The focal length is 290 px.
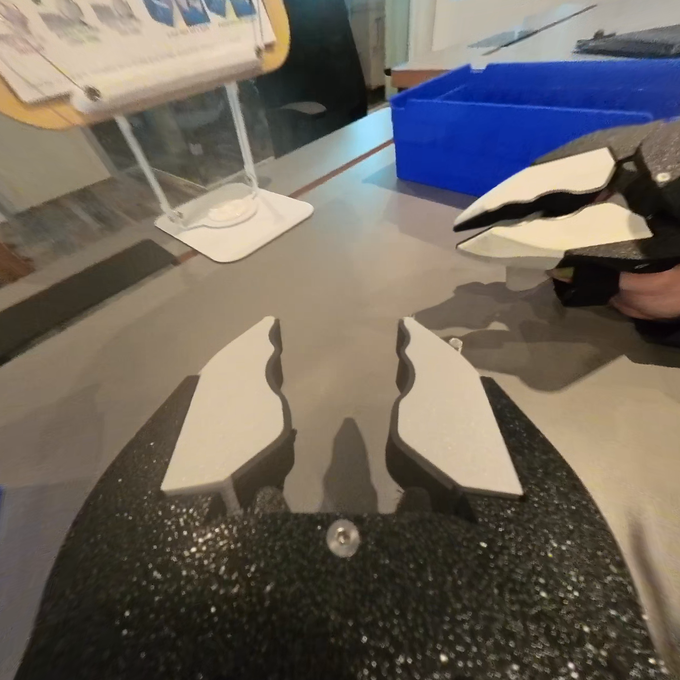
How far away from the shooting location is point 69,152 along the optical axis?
8.608ft

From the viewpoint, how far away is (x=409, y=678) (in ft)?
0.12

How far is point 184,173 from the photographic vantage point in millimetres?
2672

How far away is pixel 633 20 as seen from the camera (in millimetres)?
776

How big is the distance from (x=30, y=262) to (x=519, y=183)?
2.81m

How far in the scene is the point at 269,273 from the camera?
33.5 cm

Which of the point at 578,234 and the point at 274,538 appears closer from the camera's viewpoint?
the point at 274,538

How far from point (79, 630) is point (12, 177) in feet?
12.91

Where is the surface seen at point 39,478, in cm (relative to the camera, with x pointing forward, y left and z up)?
(20.7, 21.9, -10.0)

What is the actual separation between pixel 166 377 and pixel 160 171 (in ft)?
11.38

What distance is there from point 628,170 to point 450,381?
18.7cm

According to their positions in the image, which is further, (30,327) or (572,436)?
(30,327)

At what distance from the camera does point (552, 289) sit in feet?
0.87

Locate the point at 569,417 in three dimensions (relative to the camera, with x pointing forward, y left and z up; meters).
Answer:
(0.189, -0.152, -0.052)

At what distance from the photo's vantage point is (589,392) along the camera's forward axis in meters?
0.20

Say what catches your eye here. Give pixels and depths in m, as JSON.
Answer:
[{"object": "blue bin", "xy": [515, 147], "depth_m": 0.320}]

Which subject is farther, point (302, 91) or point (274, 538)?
point (302, 91)

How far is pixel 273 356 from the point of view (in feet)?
0.33
